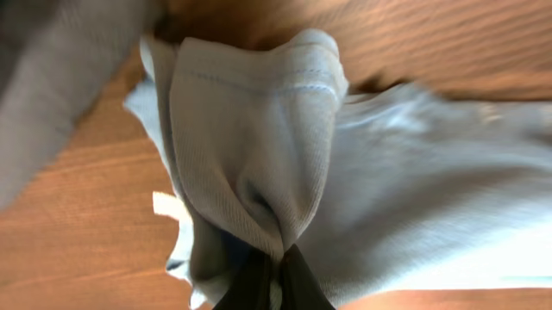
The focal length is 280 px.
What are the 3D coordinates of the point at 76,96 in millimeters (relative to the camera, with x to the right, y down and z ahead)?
(-109, -33, 151)

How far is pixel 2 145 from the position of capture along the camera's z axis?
145mm

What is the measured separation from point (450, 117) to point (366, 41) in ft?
0.255

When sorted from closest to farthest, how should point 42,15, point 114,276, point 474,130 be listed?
point 42,15
point 474,130
point 114,276

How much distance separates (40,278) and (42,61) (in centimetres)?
34.1

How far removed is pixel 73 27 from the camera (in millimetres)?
136

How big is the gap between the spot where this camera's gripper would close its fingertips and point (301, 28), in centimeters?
13.3

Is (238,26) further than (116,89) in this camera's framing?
No

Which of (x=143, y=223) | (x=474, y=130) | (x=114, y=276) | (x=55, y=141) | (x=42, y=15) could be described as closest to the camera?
(x=42, y=15)

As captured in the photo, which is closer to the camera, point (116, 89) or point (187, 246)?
point (116, 89)

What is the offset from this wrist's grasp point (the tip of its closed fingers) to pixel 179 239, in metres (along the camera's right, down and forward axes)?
(-0.099, 0.052, 0.190)

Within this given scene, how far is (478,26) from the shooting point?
163mm

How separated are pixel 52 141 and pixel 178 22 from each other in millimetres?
101

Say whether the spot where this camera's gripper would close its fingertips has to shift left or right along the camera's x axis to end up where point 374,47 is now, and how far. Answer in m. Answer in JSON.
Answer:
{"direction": "right", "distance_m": 0.061}

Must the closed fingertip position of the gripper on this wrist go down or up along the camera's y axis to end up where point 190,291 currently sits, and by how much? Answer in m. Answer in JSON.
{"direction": "down", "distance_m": 0.135}

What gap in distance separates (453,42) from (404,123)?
2.18 inches

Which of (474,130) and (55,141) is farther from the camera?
(474,130)

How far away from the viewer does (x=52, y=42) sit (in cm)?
13.4

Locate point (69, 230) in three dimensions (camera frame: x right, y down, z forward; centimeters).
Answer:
(-21.6, 7.8, 28.8)

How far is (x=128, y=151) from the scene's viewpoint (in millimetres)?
227

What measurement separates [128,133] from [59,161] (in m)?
0.075

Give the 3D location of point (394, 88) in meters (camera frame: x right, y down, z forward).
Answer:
(0.078, -0.045, 0.185)

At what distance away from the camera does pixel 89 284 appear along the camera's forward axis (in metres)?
0.347

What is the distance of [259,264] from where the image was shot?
7.4 cm

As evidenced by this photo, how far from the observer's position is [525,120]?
0.617 feet

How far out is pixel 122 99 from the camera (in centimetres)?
20.0

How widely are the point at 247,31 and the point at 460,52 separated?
0.433 feet
